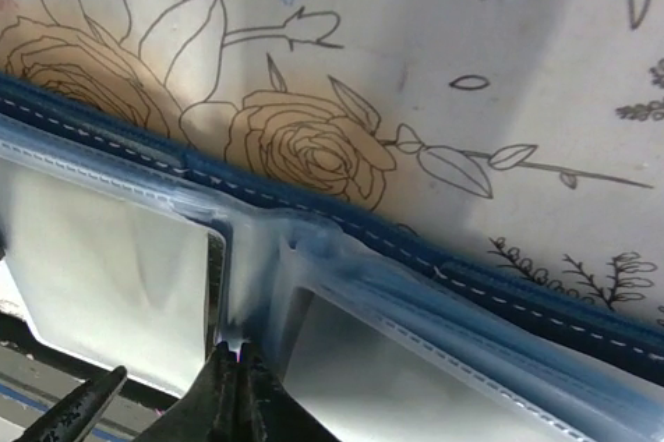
Input: Which direction and how far sideways to align the fingertips with the wallet at pixel (177, 257) (cm)?
Output: left 1.2 cm
